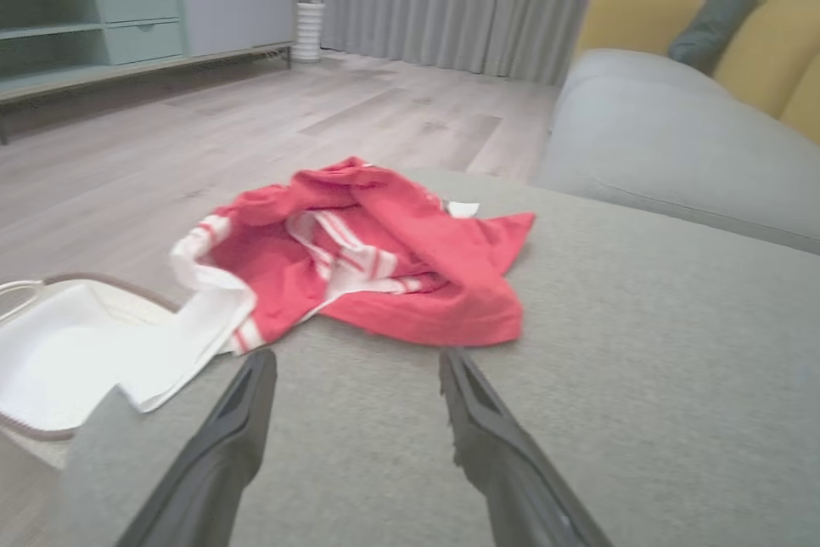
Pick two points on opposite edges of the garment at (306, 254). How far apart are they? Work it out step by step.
True size ~ 23.6 cm
Edges: (171, 260), (520, 247)
Size in the image = sqrt((520 - 171)**2 + (260 - 247)**2) = 349 px
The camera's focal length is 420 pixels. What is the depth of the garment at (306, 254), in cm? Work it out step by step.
Distance from the camera = focal length * true size / size in the image = 420 * 23.6 / 349 = 28.4 cm
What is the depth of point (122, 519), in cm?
18.3
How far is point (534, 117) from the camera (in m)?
2.27
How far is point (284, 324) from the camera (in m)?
0.24
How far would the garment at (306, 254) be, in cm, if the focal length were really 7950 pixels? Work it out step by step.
Distance from the camera = focal length * true size / size in the image = 7950 * 23.6 / 349 = 537.6 cm
